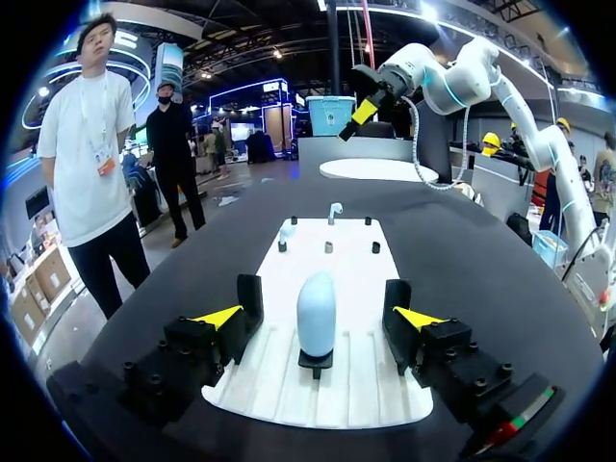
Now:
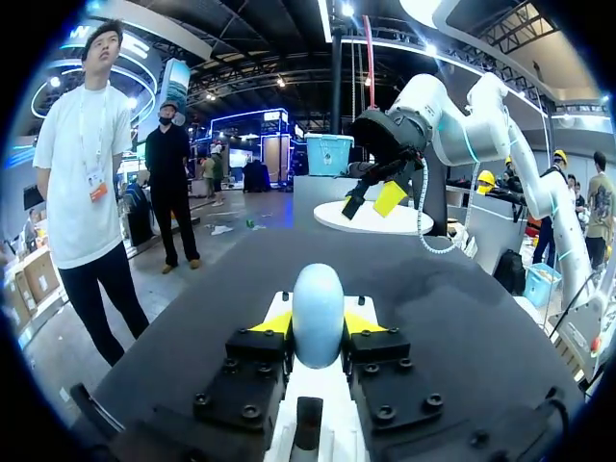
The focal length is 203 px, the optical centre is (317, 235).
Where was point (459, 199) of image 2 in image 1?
[465, 161]
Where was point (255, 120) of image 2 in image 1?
[254, 93]
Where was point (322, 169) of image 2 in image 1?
[326, 130]
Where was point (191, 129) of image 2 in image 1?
[190, 107]
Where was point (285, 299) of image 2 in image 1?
[294, 223]
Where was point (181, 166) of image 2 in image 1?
[184, 141]
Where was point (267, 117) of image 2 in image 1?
[266, 89]
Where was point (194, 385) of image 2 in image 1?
[200, 301]
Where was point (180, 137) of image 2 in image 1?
[181, 113]
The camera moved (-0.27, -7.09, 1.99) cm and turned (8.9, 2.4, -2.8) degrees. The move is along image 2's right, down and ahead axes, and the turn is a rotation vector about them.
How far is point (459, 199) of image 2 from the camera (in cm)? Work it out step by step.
Match in image 1: (465, 161)
Lens distortion: too large to triangulate
Estimated depth ≈ 213.4 cm
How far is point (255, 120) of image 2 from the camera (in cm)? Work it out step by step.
Match in image 1: (254, 93)
Lens distortion: too large to triangulate
Estimated depth ≈ 552.3 cm
